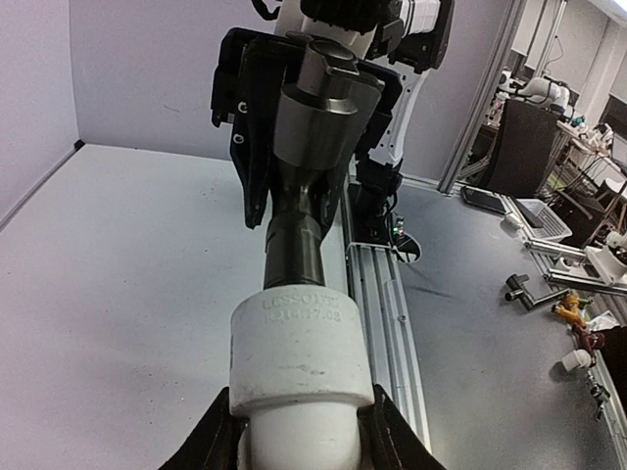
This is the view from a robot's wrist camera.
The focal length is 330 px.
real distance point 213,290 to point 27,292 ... 32.6 cm.
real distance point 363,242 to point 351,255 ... 4.4 cm.
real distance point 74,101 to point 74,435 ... 83.8 cm.
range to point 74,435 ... 28.5 cm.
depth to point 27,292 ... 41.1 cm.
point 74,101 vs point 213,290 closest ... Point 213,290.
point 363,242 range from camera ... 64.5 cm.
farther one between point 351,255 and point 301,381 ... Point 351,255.
